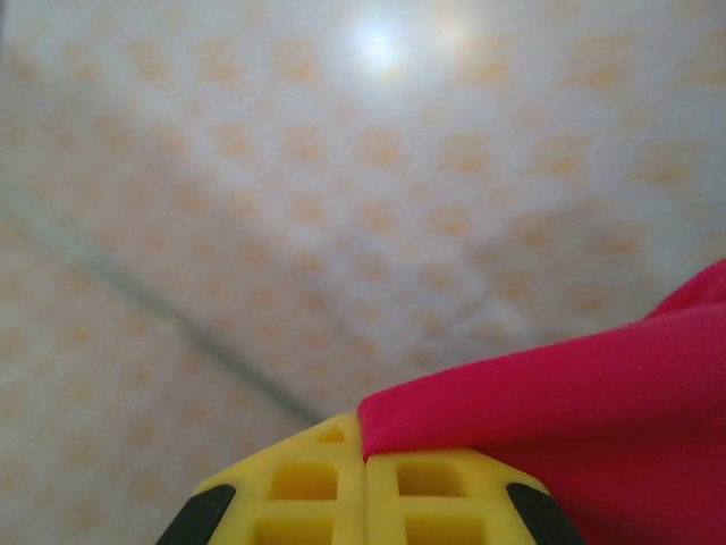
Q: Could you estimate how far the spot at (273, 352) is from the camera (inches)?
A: 33.5 inches.
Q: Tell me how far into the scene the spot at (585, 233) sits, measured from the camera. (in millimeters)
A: 484 millimeters.
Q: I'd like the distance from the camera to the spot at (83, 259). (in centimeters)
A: 78.6 centimeters.
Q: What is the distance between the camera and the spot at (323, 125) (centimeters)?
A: 49.2 centimeters.
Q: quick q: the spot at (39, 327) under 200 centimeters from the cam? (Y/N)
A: Y.
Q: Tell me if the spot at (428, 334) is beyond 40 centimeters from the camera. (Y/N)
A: Y.
